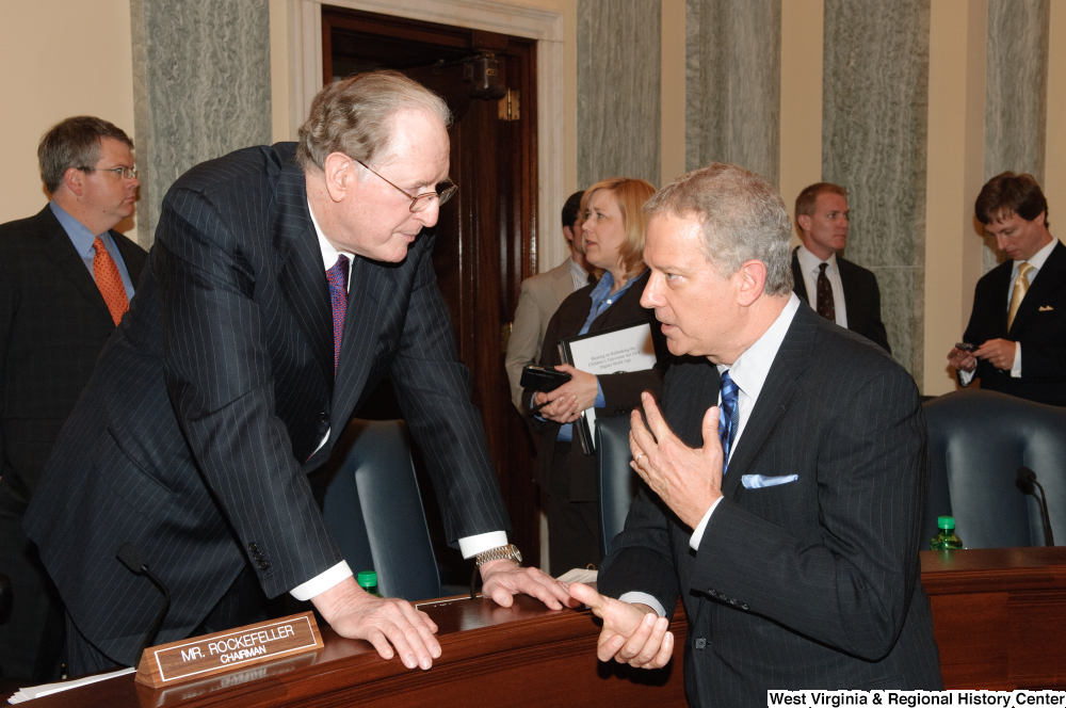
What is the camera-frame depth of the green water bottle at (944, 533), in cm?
228.8
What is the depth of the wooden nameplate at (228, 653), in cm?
136.3
